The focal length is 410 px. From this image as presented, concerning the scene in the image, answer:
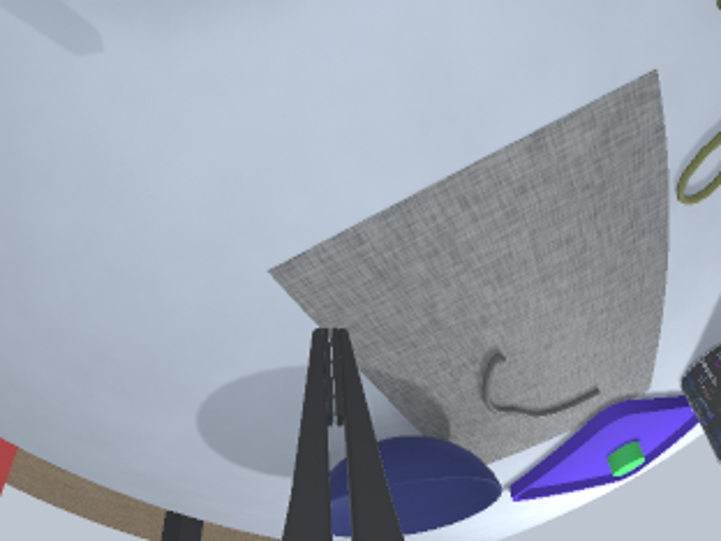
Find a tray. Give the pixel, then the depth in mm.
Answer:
(597, 426), 352 mm

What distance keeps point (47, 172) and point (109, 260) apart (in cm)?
5.7

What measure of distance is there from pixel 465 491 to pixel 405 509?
6.5 centimetres

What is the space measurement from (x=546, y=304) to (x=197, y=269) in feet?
0.662

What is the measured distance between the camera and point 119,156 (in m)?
0.151

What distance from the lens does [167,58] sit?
129 mm

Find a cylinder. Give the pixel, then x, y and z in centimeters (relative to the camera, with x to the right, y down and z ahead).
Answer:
(625, 458), at (35.2, 24.2, 42.8)

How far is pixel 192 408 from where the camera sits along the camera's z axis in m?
0.275

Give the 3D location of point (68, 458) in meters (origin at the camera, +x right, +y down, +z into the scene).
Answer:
(-0.315, 0.216, 0.343)

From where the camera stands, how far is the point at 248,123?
15.1cm

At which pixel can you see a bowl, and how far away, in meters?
(424, 498), 0.366 meters

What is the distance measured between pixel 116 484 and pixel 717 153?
632 mm

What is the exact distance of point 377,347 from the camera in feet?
0.803

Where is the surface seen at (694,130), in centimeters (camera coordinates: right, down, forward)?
(19.0, -7.3, 17.0)

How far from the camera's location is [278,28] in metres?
0.129

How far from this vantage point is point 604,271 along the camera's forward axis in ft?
0.745

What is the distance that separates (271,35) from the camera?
0.130 meters
